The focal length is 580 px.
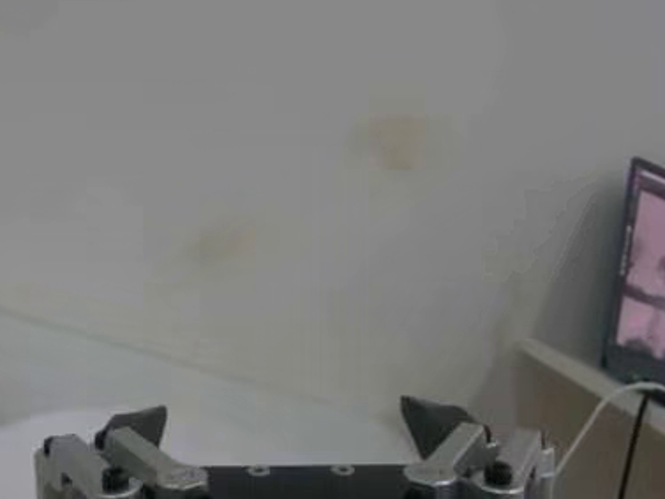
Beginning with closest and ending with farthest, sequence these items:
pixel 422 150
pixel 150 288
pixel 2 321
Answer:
pixel 2 321 → pixel 150 288 → pixel 422 150

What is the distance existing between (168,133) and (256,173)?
0.347 feet

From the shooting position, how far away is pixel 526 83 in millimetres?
728

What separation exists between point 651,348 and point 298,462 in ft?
1.48

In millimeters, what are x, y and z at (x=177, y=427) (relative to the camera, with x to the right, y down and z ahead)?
(-125, 143, 448)

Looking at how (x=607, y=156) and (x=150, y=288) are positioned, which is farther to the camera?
(x=607, y=156)

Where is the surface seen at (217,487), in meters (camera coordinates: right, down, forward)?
(-0.031, 0.065, 0.152)

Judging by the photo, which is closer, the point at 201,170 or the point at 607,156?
the point at 201,170

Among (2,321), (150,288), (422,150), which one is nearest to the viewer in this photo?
(2,321)

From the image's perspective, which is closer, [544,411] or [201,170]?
[201,170]

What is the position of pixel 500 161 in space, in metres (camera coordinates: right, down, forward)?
(0.198, -0.105, 0.733)

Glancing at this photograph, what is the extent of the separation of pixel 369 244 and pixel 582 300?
0.30 m

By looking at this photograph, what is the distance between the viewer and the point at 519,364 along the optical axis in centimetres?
77.1

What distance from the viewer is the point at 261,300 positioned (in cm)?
67.0

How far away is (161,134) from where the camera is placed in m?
0.62

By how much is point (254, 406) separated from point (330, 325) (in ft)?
0.47

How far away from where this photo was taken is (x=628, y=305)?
715 millimetres

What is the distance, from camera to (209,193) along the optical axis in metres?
0.64

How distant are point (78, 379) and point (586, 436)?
1.681 ft

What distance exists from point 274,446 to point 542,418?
0.40 m

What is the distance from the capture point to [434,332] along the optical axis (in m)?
0.74

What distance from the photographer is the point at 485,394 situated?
2.538 feet

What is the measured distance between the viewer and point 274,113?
648 mm
